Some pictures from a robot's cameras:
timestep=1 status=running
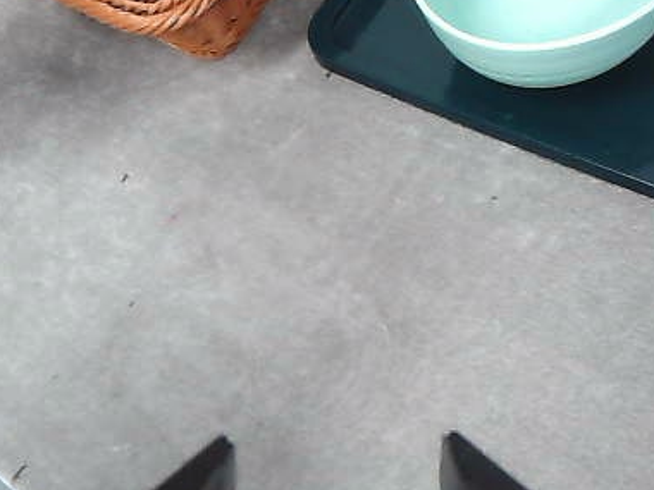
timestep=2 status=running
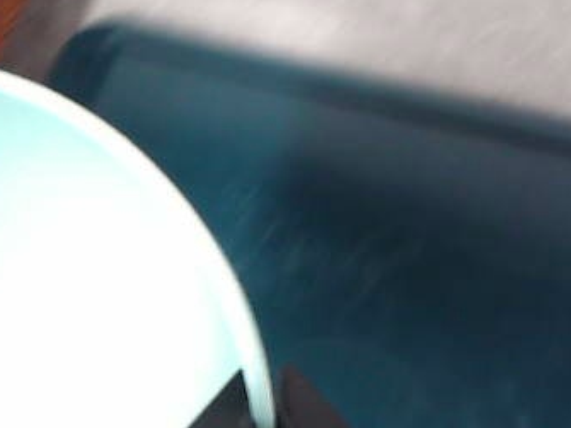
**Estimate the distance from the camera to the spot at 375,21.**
approx. 32.1 centimeters

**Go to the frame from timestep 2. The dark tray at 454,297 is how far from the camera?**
approx. 28.6 centimeters

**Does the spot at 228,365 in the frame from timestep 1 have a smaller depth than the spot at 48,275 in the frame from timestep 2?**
no

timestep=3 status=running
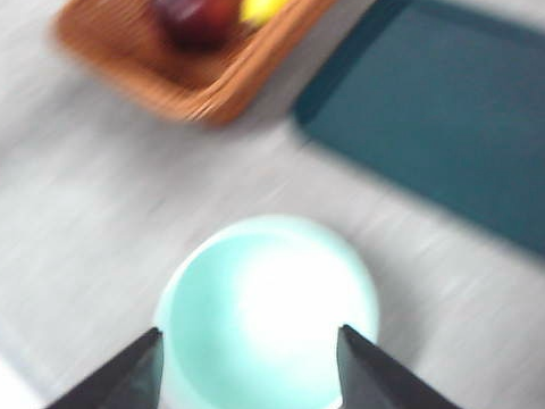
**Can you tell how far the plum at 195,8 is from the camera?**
approx. 40.0 centimeters

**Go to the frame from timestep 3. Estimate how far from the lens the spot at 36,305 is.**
approx. 37.7 centimeters

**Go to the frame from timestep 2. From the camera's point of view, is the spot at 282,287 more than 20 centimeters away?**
yes

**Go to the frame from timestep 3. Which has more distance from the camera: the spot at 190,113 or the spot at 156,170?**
the spot at 156,170

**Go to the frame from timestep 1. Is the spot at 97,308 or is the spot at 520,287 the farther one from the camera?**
the spot at 97,308

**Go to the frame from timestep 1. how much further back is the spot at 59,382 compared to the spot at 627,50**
approx. 5.3 centimeters

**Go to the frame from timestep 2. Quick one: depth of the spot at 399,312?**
approx. 28.9 centimeters

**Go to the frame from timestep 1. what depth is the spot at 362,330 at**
approx. 33.4 centimeters

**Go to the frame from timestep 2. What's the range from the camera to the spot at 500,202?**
approx. 29.0 centimeters

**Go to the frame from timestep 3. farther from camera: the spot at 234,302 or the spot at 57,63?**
the spot at 57,63

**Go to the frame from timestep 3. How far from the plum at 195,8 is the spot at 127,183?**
approx. 14.6 centimeters

